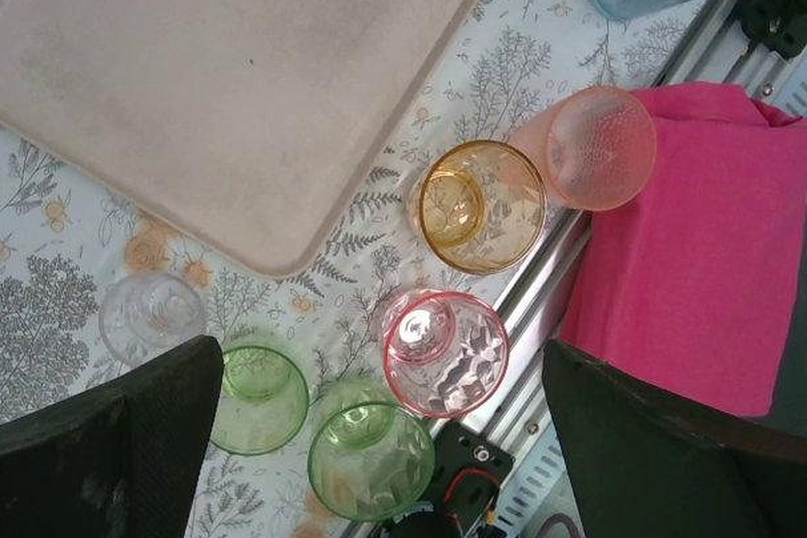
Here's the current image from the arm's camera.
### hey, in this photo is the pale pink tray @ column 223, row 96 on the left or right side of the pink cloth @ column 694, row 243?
Left.

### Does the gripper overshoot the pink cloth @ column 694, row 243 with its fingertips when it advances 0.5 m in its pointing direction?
Yes.

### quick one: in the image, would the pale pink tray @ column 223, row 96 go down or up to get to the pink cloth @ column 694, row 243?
Down.

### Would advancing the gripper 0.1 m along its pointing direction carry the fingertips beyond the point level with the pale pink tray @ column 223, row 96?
No.

